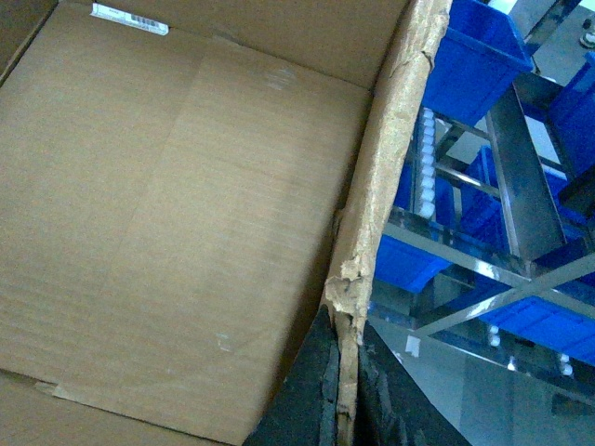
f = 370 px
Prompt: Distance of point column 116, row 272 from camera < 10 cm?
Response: No.

